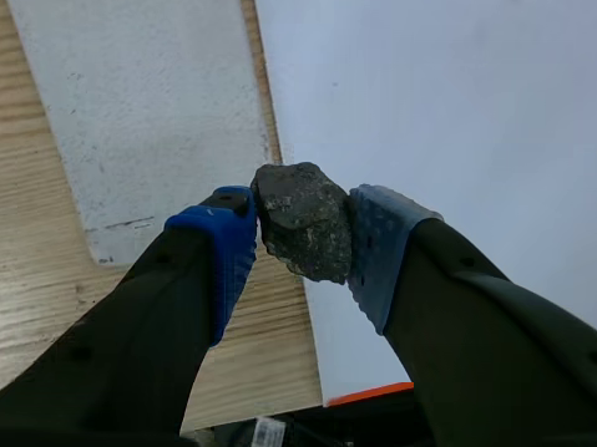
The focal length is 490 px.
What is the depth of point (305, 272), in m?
0.128
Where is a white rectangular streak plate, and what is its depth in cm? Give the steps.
Position in the image: (136, 67)
Edge pixels: (42, 101), (247, 38)
Size in pixels = √((247 - 42)² + (101 - 38)²) = 214 px
Actual size ≈ 5.9 cm
Depth = focal length · actual size / size in pixels = 490 · 5.9 / 214 = 13.5 cm
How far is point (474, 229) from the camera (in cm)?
16.8
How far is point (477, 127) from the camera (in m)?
0.157
